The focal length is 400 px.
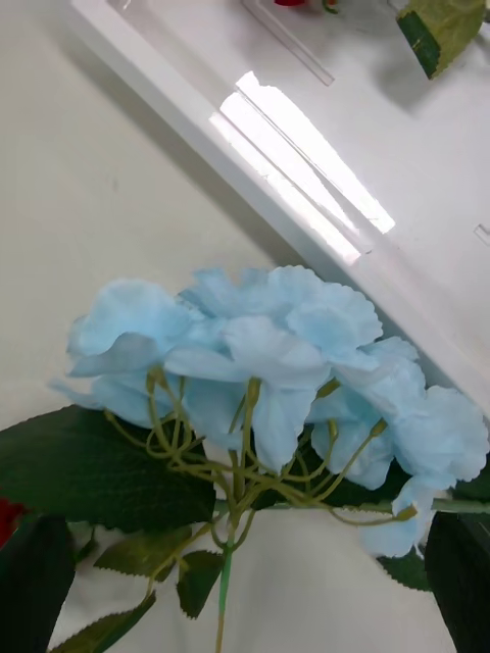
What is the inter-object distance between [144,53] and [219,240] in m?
0.09

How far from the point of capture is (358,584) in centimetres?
21.2

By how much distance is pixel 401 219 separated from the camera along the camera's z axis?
197mm

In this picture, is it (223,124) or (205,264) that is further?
(205,264)

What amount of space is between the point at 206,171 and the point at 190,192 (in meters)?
0.01

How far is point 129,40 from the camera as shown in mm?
174

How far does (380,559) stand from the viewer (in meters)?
0.21

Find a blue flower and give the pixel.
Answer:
[286,357]

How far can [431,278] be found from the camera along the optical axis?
19.7 cm

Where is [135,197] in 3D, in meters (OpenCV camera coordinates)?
(-0.056, -0.070, 0.214)

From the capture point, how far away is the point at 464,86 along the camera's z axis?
195mm

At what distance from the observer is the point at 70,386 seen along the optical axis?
21.7cm

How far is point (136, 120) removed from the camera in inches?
8.39

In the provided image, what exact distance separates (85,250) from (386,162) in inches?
6.38

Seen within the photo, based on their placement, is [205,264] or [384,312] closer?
[384,312]

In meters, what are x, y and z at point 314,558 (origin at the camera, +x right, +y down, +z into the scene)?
(0.040, 0.124, 0.213)

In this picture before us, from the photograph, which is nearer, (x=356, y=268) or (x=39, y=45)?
(x=356, y=268)

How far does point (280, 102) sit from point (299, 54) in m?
0.03
